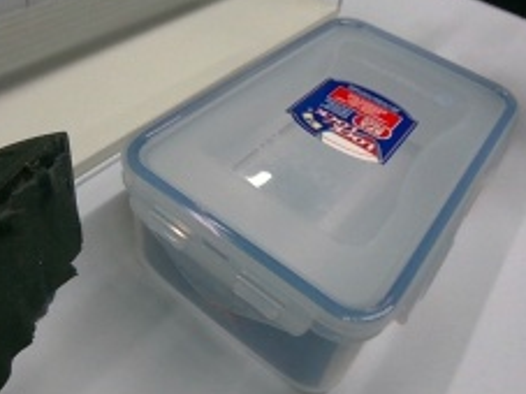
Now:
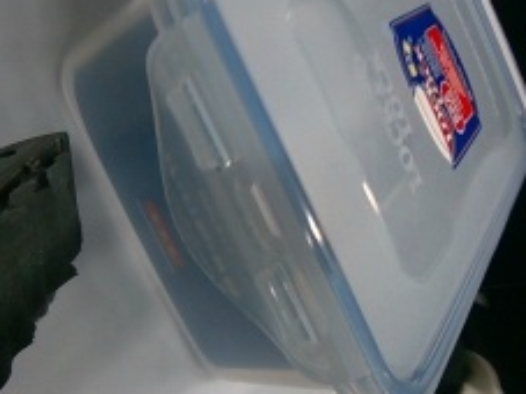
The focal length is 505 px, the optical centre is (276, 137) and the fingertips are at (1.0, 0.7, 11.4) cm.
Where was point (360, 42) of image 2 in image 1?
[261, 134]
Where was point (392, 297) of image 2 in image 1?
[336, 263]
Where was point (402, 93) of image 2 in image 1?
[307, 144]
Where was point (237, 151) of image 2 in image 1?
[187, 229]
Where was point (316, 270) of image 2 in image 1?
[260, 267]
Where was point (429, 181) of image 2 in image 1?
[355, 183]
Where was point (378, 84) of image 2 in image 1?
[282, 150]
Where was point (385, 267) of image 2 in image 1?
[323, 248]
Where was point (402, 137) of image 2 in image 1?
[314, 169]
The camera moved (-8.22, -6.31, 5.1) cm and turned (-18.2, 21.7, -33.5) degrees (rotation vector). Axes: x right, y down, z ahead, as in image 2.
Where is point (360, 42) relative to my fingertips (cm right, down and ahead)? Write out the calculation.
Match in image 1: (261, 134)
Lens distortion: small
Corrected for the turn = (261, 134) rotated by (18.2, -21.7, 33.5) degrees = (117, -102)
Parallax in x = 117 - 360 = -243 px
Pixels from centre = 117 - 276 = -159 px
Depth = (focal length * move right - pixels from centre * move ahead) / parallax = (505 * (-8.22) - (-159) * 5.1) / (-243) = (-4151.1 - (-810.9)) / (-243) = -3340.2 / (-243) = 13.7 cm
Right of the camera = (x - centre x) * depth / focal length = (360 - 276) * 13.7 / 505 = 2.3 cm
Down from the camera = (y - centre y) * depth / focal length = (42 - 137) * 13.7 / 505 = -2.6 cm
From the fingertips = (right, down, depth) - fingertips = (2.3, -2.6, 13.7) - (1.0, 0.7, 11.4) = (1.3, -3.3, 2.3) cm
Would closing now pinch that exact spot? no
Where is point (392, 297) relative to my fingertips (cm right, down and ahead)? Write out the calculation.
Match in image 1: (336, 263)
Lens distortion: small
Corrected for the turn = (336, 263) rotated by (18.2, -21.7, 33.5) degrees = (117, 65)
Parallax in x = 117 - 392 = -275 px
Pixels from centre = 117 - 276 = -159 px
Depth = (focal length * move right - pixels from centre * move ahead) / parallax = (505 * (-8.22) - (-159) * 5.1) / (-275) = (-4151.1 - (-810.9)) / (-275) = -3340.2 / (-275) = 12.1 cm
Right of the camera = (x - centre x) * depth / focal length = (392 - 276) * 12.1 / 505 = 2.8 cm
Down from the camera = (y - centre y) * depth / focal length = (297 - 137) * 12.1 / 505 = 3.8 cm
From the fingertips = (right, down, depth) - fingertips = (2.8, 3.8, 12.1) - (1.0, 0.7, 11.4) = (1.8, 3.1, 0.7) cm
Would closing now pinch that exact spot? no
